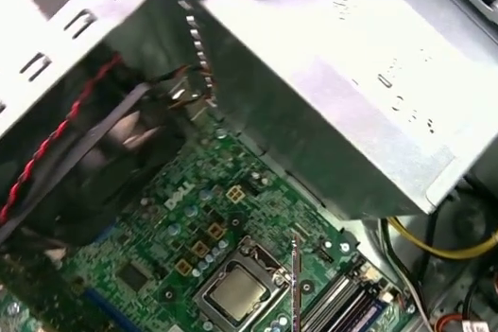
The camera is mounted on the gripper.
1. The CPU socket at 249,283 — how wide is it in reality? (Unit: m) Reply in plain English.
Edge to edge, the CPU socket at 249,283 spans 0.066 metres.
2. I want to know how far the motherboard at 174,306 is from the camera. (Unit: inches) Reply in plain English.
The range from the camera to the motherboard at 174,306 is 11.3 inches.
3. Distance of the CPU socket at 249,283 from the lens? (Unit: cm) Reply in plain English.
The camera is separated from the CPU socket at 249,283 by 28.6 centimetres.
